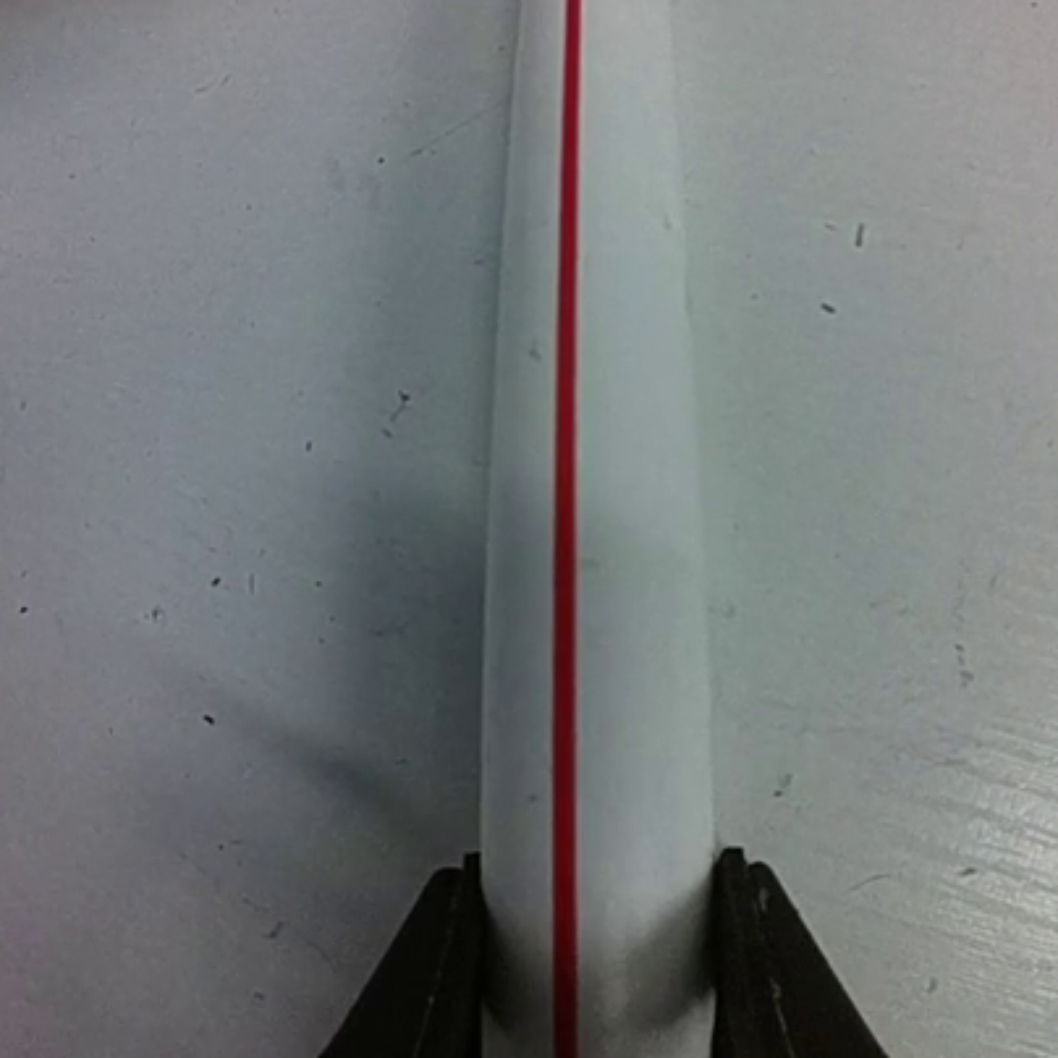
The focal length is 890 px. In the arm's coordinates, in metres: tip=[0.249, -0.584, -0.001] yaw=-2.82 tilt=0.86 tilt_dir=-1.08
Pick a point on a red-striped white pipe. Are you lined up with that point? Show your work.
Red-striped white pipe: pixel (598, 692)
Going straight down, the gripper lands at: (617, 898)
Gap right in the picture ≈ -0.003 m
Gap up in the picture ≈ 0.024 m
Picture right, in the arm's axes = (cos(yaw), sin(yaw)) = (cos(-2.82), sin(-2.82)) = (-0.949, -0.316)
Picture up, in the arm's axes = (-sin(yaw), cos(yaw)) = (0.316, -0.949)
Move = gap right * picture right + gap up * picture up = -0.003 * (-0.949, -0.316) + 0.024 * (0.316, -0.949) = (0.010, -0.022) m
Goal = tip + move = (0.249, -0.584) + (0.010, -0.022) = (0.259, -0.606) m
Length of the move = sqrt(0.010^2 + (-0.022)^2) = 0.024 m
Lined up (within 0.02 m)? 0.024 >= 0.02, so no
